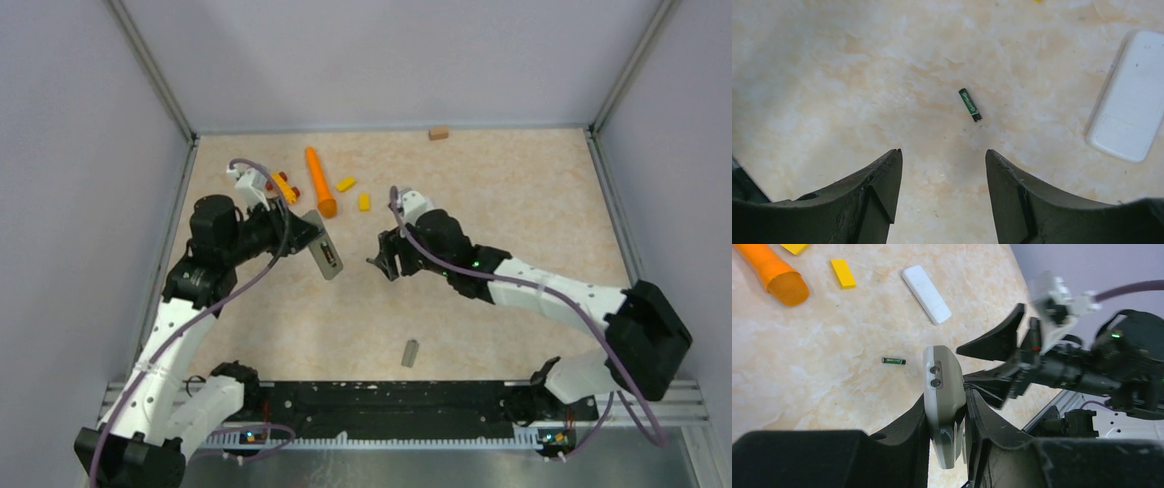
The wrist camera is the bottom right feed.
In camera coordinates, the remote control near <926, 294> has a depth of 0.472m.
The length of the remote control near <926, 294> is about 0.133m.
